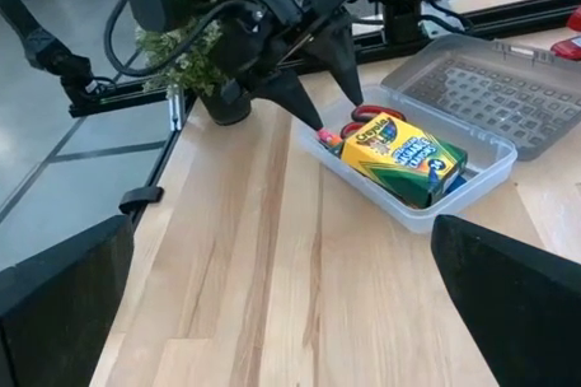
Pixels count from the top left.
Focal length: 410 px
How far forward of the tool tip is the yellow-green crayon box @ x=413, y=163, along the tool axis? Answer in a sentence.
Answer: In the gripper's forward direction, the gap from the tips to the yellow-green crayon box @ x=413, y=163 measures 0.275 meters.
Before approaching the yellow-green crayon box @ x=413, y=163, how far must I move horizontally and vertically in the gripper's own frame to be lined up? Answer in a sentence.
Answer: To center the yellow-green crayon box @ x=413, y=163 on the tool axis, the gripper moves 0.155 meters right and 0.087 meters down.
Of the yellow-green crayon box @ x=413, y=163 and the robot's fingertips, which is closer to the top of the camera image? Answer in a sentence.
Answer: The yellow-green crayon box @ x=413, y=163 is nearer the top of the camera image than the robot's fingertips.
